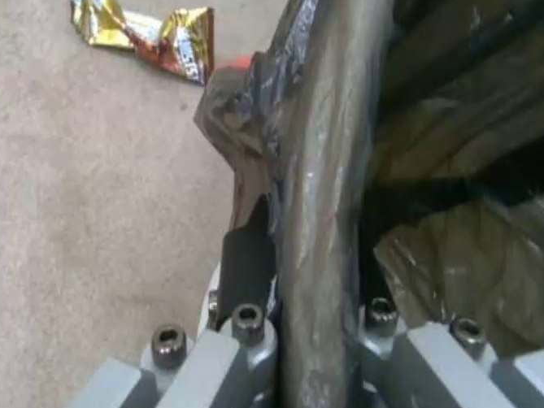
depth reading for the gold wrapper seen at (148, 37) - 20.1 inches
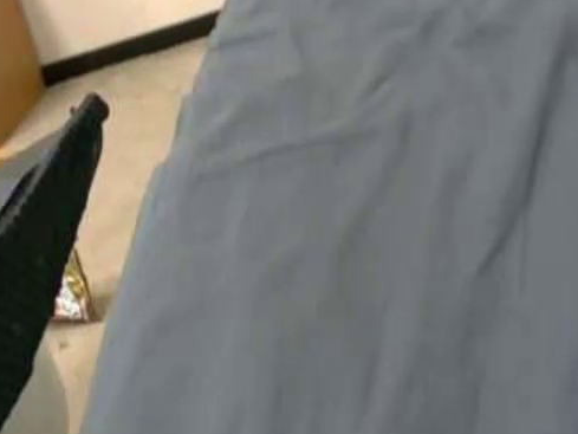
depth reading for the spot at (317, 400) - 7.6 inches
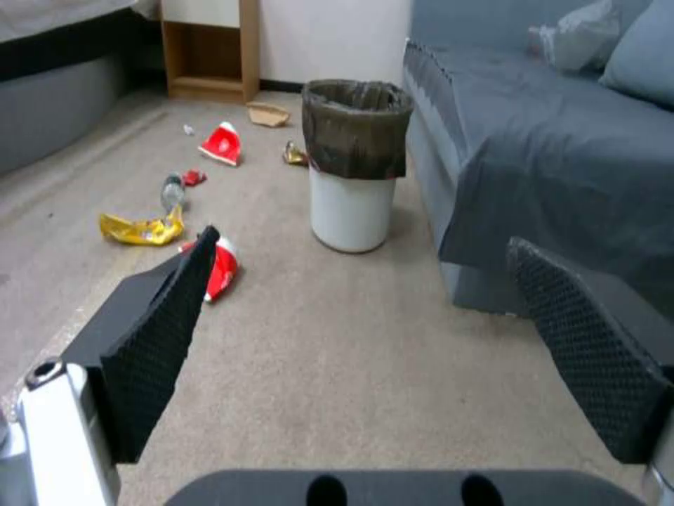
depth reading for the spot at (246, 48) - 64.2 inches
